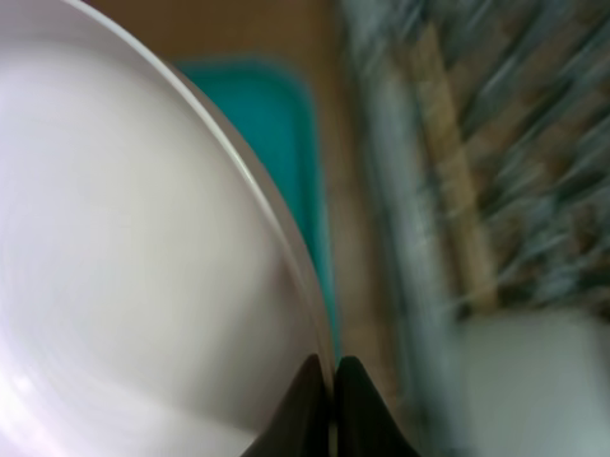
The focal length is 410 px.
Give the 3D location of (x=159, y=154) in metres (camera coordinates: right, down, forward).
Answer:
(-0.038, -0.020, 0.112)

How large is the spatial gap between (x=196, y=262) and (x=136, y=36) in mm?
238

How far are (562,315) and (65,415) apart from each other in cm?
24.4

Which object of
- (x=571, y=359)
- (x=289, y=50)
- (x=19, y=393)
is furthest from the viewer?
(x=289, y=50)

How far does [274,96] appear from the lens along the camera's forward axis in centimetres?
27.2

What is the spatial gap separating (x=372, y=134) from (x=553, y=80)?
0.117m

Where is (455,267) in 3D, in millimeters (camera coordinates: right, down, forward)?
(89, 23, 240)

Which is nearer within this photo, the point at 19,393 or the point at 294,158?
the point at 19,393

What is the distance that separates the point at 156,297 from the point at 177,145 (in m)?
0.046

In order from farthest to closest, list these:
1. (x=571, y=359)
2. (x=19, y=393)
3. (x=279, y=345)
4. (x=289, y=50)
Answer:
1. (x=289, y=50)
2. (x=571, y=359)
3. (x=19, y=393)
4. (x=279, y=345)

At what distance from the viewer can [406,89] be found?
259 mm

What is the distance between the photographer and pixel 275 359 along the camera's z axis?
0.111 meters

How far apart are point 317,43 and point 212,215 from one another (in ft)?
0.674

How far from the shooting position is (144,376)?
134 millimetres

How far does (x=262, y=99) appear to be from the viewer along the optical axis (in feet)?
0.895

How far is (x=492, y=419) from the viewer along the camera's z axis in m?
0.224

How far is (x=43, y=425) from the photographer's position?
141mm

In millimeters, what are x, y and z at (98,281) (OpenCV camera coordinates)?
(-64, 17, 132)

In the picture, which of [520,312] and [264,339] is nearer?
[264,339]

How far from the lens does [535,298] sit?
0.759ft

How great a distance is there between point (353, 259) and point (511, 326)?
0.099 m

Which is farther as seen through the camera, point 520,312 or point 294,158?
point 294,158

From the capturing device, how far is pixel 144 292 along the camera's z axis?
12.7cm
